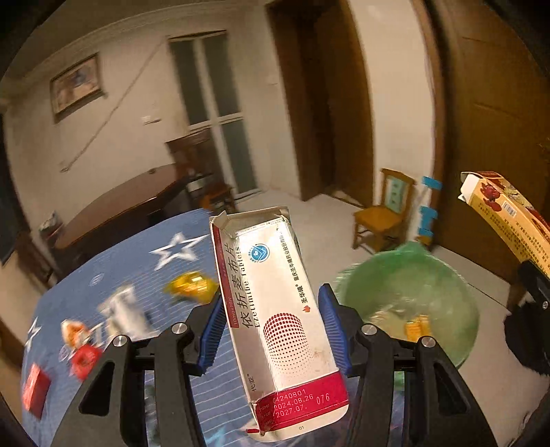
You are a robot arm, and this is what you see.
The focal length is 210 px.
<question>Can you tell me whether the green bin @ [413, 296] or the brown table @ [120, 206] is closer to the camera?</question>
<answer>green bin</answer>
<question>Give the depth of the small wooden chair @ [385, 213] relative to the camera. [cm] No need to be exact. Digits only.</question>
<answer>123</answer>
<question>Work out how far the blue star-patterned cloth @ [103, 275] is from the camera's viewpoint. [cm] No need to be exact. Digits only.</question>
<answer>43</answer>
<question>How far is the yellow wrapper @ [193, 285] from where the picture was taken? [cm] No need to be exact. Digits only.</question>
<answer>32</answer>
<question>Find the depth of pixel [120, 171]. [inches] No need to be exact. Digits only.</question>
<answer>63</answer>
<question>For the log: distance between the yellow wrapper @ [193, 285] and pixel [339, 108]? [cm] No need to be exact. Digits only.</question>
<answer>197</answer>
